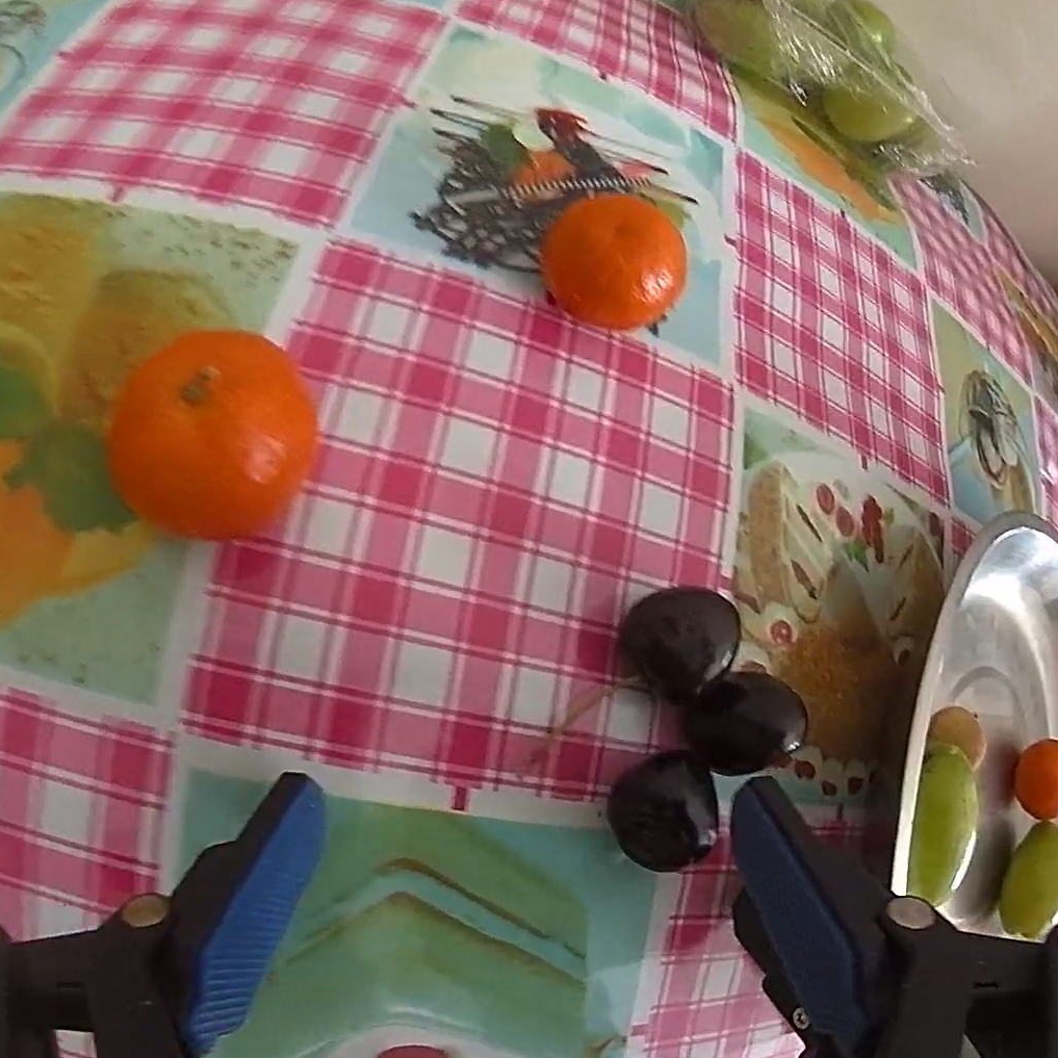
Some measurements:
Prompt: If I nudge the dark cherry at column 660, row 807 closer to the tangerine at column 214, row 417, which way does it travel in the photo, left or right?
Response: left

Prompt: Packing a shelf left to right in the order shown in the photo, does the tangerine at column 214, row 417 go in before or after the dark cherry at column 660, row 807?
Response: before

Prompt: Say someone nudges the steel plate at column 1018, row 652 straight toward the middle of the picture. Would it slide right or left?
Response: left

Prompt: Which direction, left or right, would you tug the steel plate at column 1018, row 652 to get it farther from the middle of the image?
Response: right

